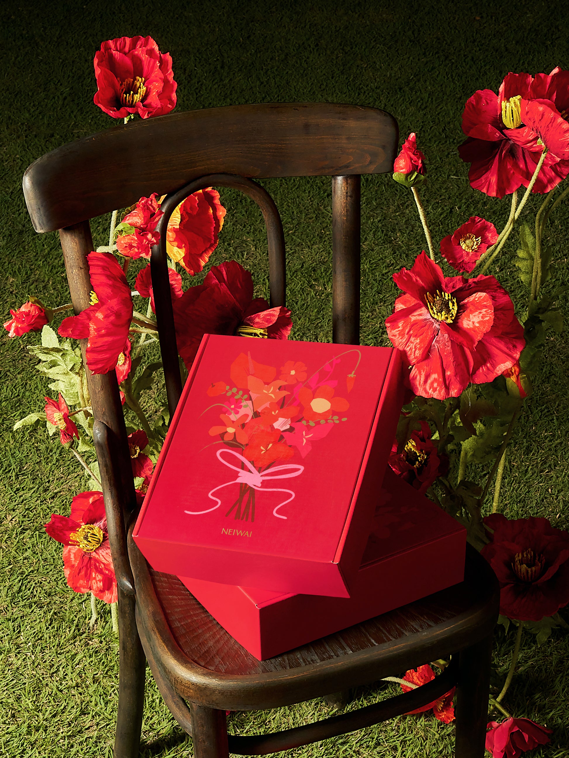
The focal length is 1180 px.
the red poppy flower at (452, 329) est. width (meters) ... 0.16
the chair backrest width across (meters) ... 0.40
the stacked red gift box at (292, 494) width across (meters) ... 0.27
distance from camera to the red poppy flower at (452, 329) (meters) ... 1.28
